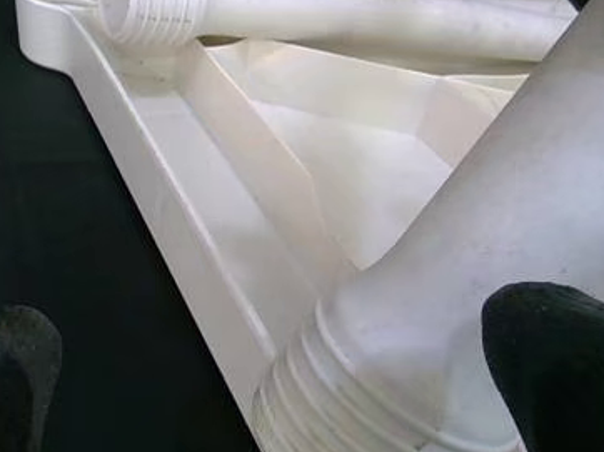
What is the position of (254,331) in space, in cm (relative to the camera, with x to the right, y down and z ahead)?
(-1.4, 3.0, 19.4)

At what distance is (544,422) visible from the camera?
88 millimetres

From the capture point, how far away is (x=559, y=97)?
116 mm

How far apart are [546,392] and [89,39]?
28.0cm

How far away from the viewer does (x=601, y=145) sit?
0.111m

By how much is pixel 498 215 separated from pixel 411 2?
254 millimetres

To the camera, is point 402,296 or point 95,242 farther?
point 95,242

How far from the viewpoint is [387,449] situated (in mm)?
134

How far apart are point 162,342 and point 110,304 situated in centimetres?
2.4

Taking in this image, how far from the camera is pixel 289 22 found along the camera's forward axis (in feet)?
1.052

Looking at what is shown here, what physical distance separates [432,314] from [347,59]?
23.9 cm

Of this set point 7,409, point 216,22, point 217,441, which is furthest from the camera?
point 216,22

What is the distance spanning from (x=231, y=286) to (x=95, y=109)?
136 mm

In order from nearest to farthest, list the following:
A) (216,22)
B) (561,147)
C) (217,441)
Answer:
(561,147) → (217,441) → (216,22)

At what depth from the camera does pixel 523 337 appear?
9.5 cm

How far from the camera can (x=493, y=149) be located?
0.409ft

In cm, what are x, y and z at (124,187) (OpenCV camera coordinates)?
(-7.4, -1.6, 27.6)

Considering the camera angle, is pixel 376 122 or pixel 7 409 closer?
pixel 7 409

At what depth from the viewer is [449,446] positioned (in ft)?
0.428

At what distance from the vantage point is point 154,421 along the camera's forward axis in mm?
196

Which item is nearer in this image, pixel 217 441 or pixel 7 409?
pixel 7 409

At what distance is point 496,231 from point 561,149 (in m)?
0.017

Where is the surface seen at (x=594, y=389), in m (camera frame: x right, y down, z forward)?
(0.033, 0.019, 0.080)
